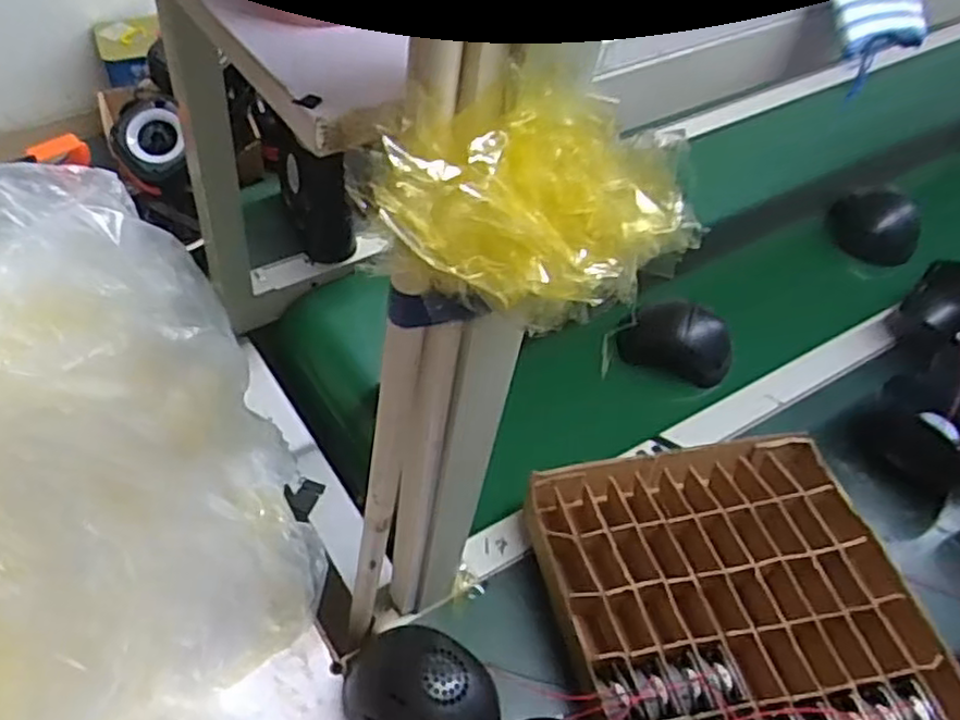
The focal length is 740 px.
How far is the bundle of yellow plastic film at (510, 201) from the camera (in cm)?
29.2
